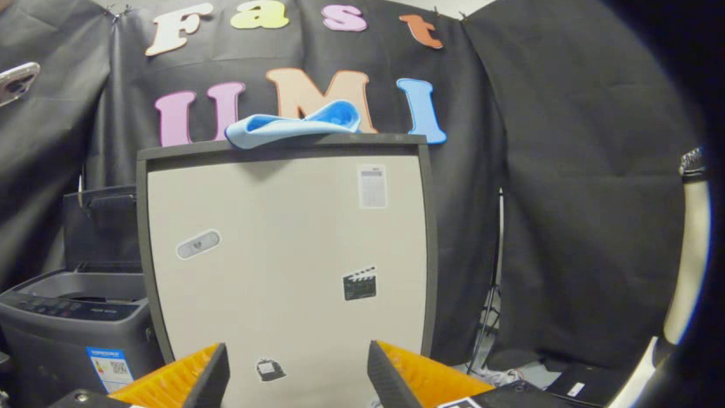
distance camera to the beige cabinet near (285, 298) - 312 mm.
the grey washing machine near (72, 337) depth (from camera) - 206 mm.
the light blue cloth near (294, 124) observed depth - 303 mm.
range to the point at (464, 75) - 1085 mm.
3D dist the grey washing machine near (72, 337) to the light blue cloth near (294, 124) - 491 mm.
